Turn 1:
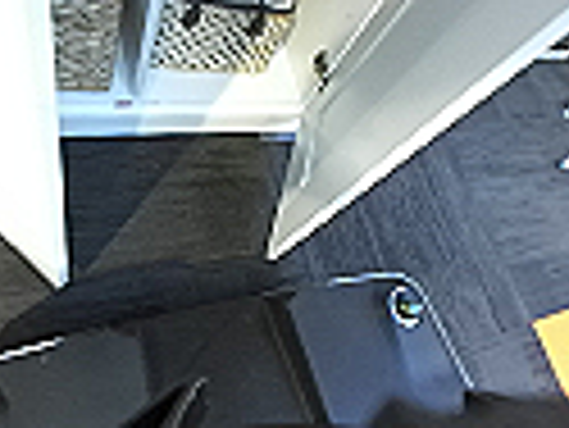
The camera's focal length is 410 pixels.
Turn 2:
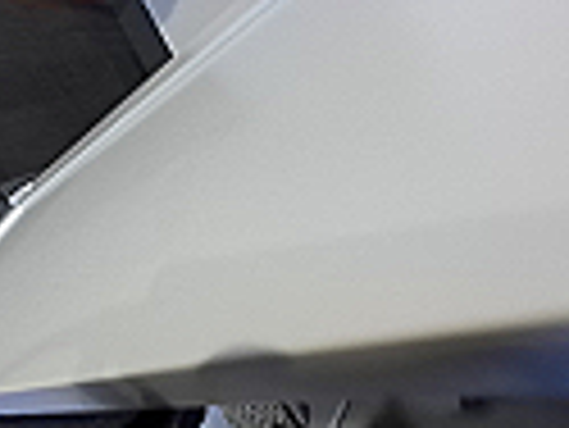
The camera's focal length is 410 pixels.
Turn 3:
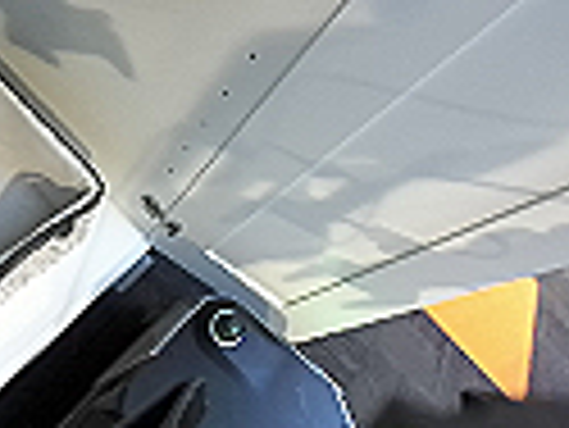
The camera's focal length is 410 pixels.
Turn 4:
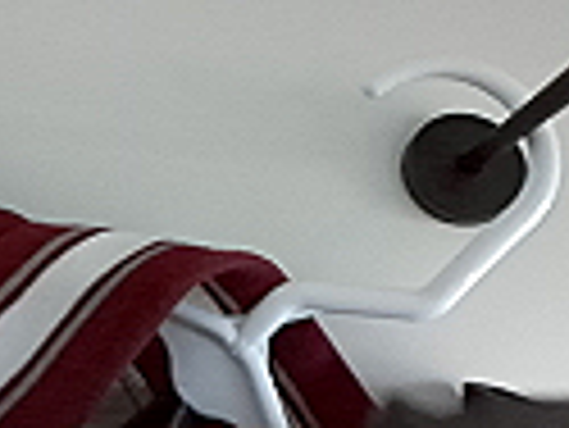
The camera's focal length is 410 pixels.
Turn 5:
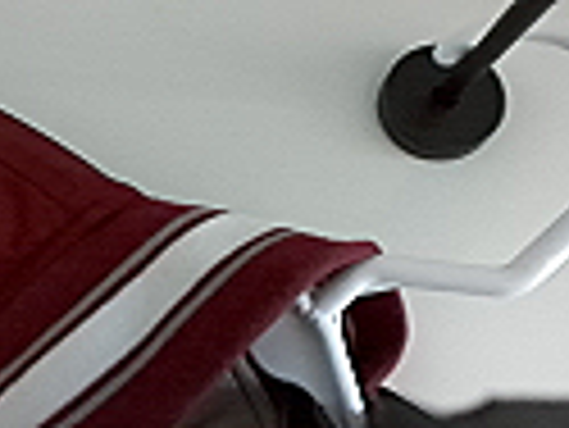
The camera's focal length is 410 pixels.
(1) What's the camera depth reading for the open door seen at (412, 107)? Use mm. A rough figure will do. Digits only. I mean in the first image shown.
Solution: 483
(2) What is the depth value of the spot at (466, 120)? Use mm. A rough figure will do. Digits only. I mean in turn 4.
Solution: 228
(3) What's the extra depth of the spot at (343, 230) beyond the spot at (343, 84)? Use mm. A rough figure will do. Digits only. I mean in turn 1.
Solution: 205
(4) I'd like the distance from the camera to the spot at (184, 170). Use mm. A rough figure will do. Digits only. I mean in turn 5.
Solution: 207
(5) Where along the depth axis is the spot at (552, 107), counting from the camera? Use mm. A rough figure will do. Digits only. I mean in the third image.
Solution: 353
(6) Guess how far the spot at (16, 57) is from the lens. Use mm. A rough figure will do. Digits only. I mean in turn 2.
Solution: 794
